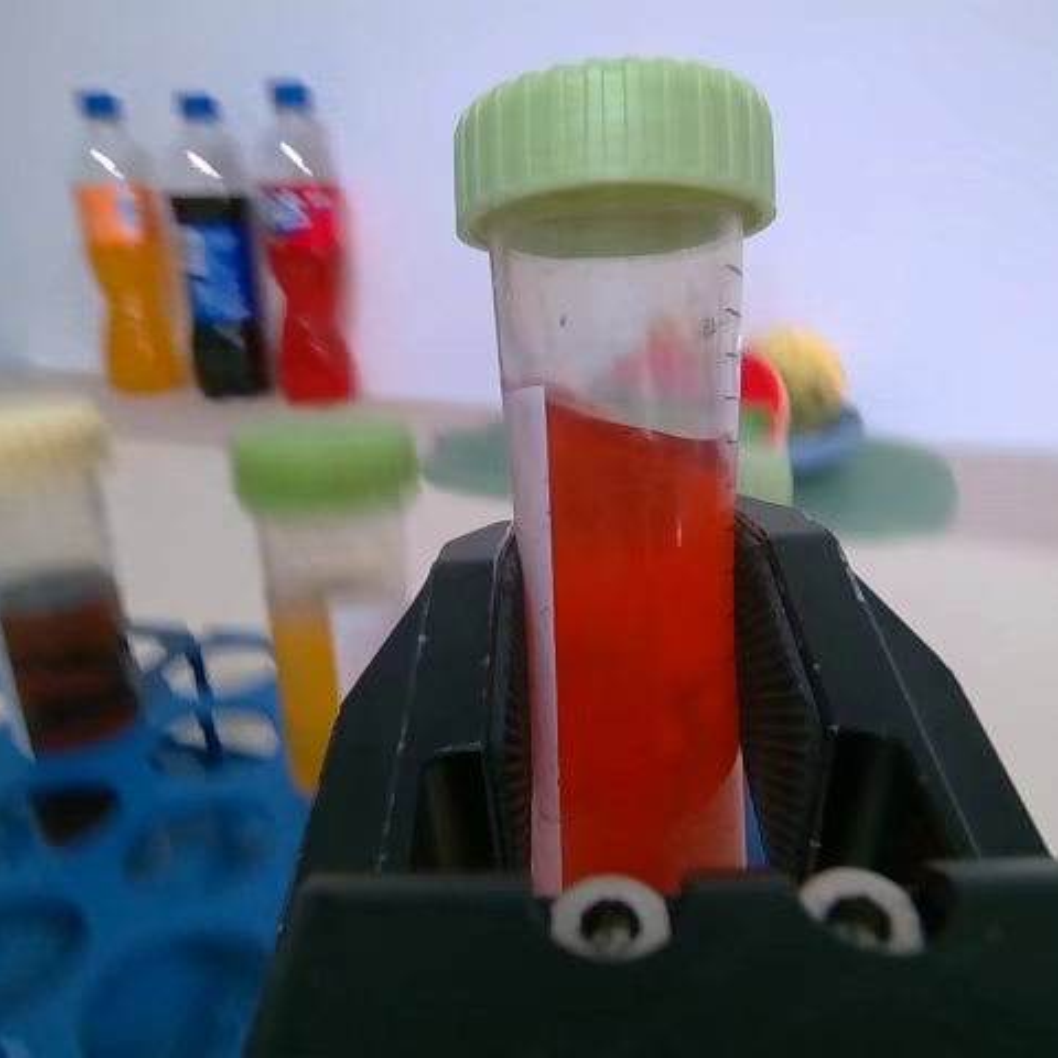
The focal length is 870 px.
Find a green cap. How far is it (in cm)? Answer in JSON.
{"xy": [609, 122], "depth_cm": 7.5}
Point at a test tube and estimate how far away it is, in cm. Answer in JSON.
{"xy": [613, 181], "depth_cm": 7.5}
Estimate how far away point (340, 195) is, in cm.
69.5
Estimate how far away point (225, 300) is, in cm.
72.5
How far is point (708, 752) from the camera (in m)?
0.093
